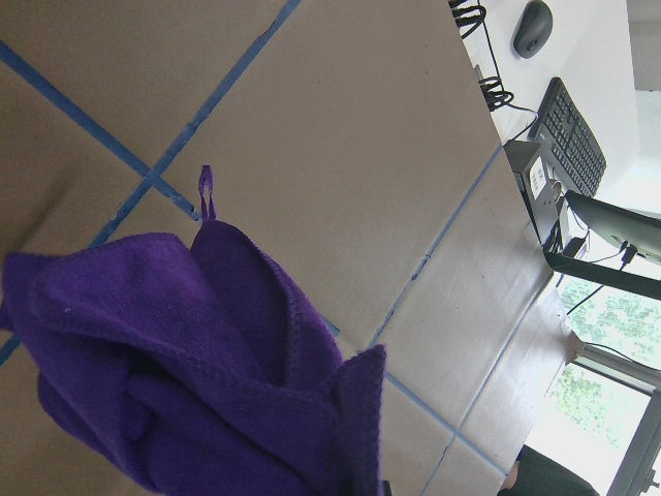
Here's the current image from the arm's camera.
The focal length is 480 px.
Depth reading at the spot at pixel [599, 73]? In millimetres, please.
1172 mm
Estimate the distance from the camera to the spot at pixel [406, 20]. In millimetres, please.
553 mm
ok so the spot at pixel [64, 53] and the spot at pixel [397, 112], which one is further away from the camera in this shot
The spot at pixel [397, 112]
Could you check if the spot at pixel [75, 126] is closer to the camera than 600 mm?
Yes
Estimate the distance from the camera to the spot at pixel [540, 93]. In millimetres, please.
1003 mm
